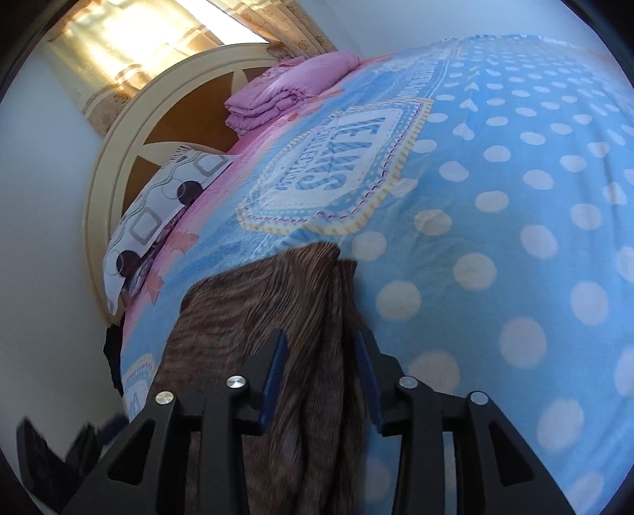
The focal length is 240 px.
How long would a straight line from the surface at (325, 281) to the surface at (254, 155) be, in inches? Close to 21.2 in.
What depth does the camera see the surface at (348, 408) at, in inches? Close to 4.4 in.
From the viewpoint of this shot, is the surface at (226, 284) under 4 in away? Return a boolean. false
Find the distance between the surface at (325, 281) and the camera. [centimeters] Close to 14.5 cm.
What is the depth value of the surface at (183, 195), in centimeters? 60.5 cm from the camera.
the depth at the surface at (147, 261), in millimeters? 571 mm from the camera.
